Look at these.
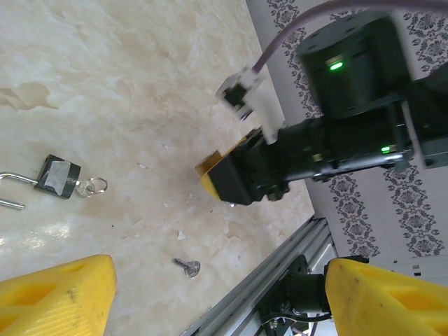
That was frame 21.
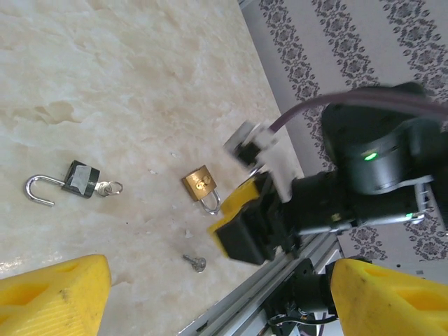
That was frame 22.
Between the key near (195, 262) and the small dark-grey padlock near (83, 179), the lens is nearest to the small dark-grey padlock.
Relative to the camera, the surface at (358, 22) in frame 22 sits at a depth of sixty-eight centimetres.
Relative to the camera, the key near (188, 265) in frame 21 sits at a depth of thirty-four centimetres.
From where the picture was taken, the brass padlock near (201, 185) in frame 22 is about forty-one centimetres away.
